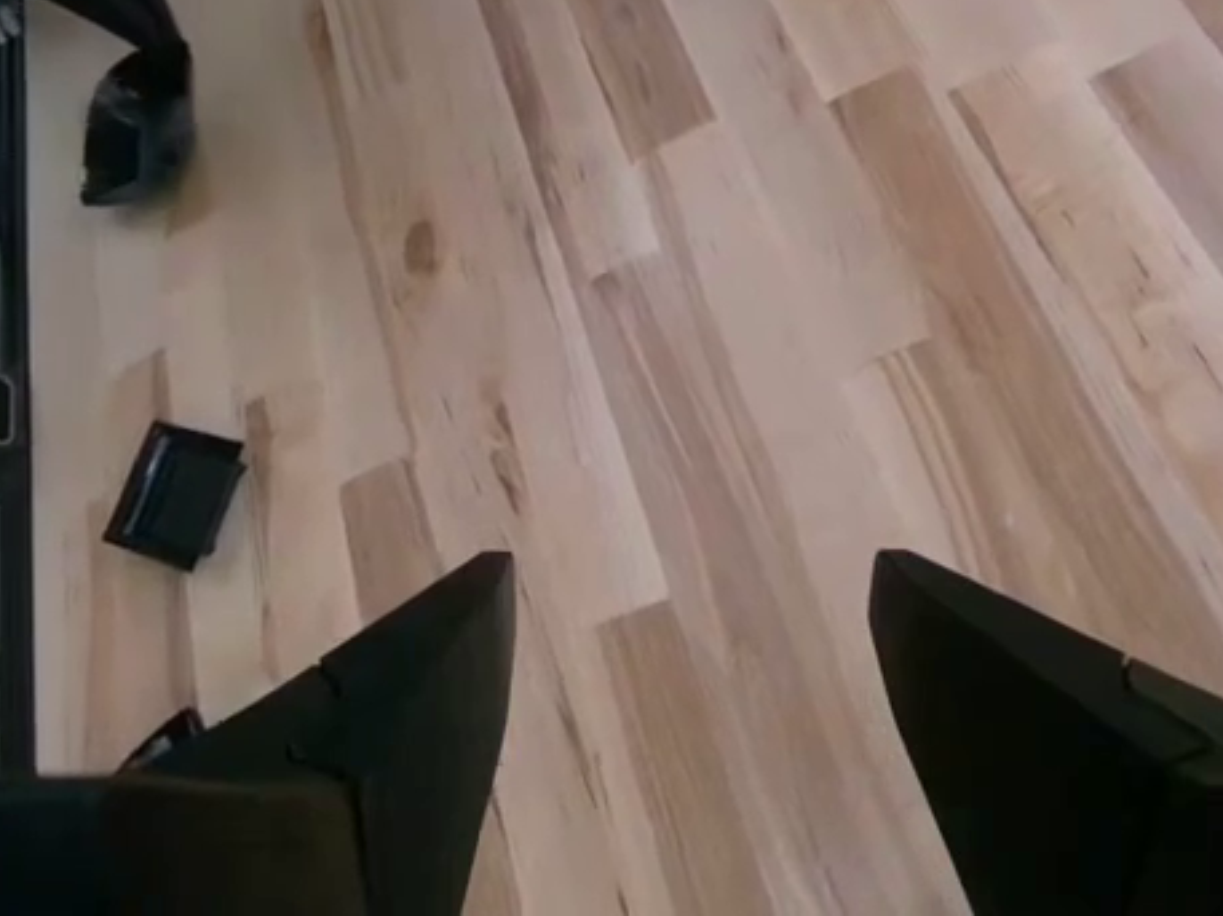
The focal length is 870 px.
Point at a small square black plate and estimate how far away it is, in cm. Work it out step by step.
Location: (188, 470)
Endpoints: (152, 557), (202, 432)
Size in pixels = sqrt((202 - 152)^2 + (557 - 432)^2) = 135 px
Physical size: about 6.1 cm
Distance = focal length * physical size / size in pixels = 870 * 6.1 / 135 = 39.3 cm
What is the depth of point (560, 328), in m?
0.381
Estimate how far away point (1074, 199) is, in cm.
32.4
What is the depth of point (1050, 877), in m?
0.070
